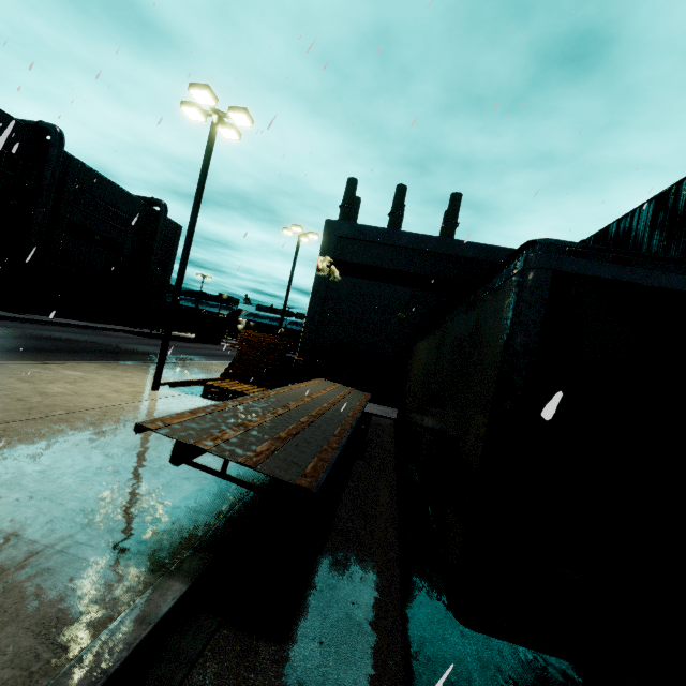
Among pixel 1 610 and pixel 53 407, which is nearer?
pixel 1 610

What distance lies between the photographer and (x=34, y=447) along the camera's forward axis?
583 centimetres

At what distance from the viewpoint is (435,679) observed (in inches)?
133

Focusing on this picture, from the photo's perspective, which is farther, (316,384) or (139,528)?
(316,384)

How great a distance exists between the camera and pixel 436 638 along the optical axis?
391 centimetres

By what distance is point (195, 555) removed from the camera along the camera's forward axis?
157 inches

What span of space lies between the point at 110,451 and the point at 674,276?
8.03 m

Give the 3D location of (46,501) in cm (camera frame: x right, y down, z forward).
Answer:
(-384, 205, 444)

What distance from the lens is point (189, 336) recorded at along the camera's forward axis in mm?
51062

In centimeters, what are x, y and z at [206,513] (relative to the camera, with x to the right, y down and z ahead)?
(-197, 246, 494)

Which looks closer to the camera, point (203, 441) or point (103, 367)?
point (203, 441)

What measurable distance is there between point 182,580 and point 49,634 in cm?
108

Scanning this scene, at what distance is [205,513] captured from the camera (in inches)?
194

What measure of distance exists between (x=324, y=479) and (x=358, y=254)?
19907 mm

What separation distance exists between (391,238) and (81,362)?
17.5m

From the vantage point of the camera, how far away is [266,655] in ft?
10.7

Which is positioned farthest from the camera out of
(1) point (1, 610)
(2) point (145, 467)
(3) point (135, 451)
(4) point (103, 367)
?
(4) point (103, 367)

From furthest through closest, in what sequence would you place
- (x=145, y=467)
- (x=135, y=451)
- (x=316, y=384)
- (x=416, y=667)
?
(x=316, y=384) → (x=135, y=451) → (x=145, y=467) → (x=416, y=667)

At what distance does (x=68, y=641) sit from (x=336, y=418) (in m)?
4.96

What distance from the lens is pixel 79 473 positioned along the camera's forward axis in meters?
5.31

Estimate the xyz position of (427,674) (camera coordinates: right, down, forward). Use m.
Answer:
(0.84, 3.30, 3.41)

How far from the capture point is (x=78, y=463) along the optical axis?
5.61 metres

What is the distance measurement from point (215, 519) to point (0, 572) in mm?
2191
